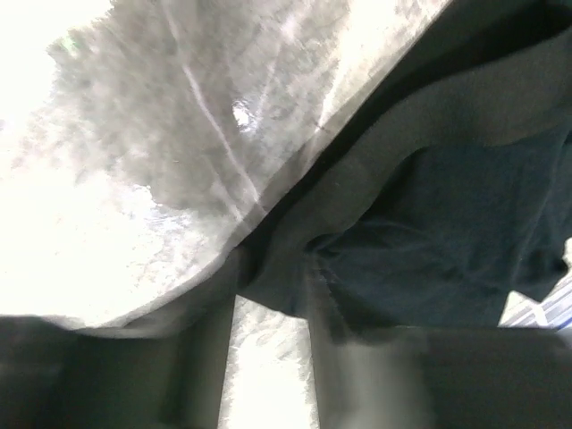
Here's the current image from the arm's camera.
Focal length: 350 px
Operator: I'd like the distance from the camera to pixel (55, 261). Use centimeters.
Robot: 15.4 cm.
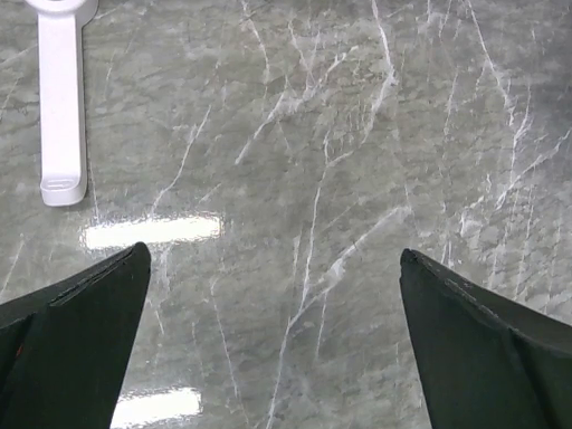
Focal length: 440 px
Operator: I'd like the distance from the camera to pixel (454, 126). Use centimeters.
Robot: 43.1 cm.
